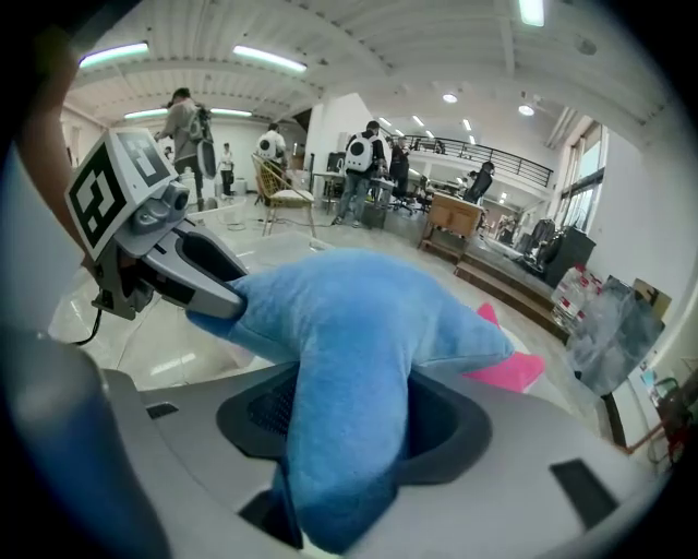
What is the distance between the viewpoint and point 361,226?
2.68 metres

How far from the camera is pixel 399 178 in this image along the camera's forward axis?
9.662ft

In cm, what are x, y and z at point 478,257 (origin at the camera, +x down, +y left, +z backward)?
(-30.1, -155.5, -177.0)

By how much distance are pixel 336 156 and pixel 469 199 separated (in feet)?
9.30

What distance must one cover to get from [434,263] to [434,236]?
0.69 metres

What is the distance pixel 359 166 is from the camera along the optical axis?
6.528ft

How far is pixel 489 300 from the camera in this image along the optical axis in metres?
1.29

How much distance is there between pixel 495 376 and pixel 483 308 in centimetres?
20.2

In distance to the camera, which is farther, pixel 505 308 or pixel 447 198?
pixel 447 198

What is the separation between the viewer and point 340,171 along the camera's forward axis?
3.03 metres

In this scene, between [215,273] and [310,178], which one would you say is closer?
[215,273]

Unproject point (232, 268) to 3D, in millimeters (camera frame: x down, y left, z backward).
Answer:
(-16, 144, -170)

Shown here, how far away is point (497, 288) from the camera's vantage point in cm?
135.9

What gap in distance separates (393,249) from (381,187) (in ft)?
3.68

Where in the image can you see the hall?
[360, 165]

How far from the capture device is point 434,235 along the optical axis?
7.386 feet

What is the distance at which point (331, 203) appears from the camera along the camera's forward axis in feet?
10.17
